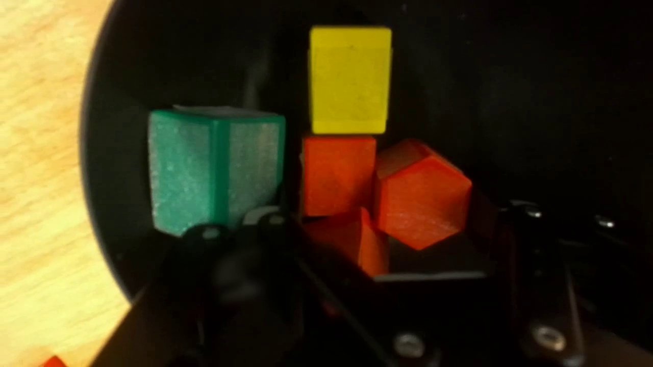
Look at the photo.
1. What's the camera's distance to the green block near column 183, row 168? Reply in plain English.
The green block near column 183, row 168 sits about 12.5 cm away.
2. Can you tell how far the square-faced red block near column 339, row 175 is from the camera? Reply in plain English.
I'd say 14.6 cm.
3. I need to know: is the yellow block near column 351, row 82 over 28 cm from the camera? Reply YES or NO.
NO
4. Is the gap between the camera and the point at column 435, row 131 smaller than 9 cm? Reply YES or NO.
NO
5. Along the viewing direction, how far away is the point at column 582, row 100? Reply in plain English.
15.8 cm from the camera.
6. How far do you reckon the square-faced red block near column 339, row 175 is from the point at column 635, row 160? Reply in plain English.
Somewhere around 12.9 cm.
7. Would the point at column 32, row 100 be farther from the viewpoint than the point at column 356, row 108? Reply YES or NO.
YES
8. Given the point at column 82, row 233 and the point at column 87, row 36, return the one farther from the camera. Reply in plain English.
The point at column 82, row 233 is farther.
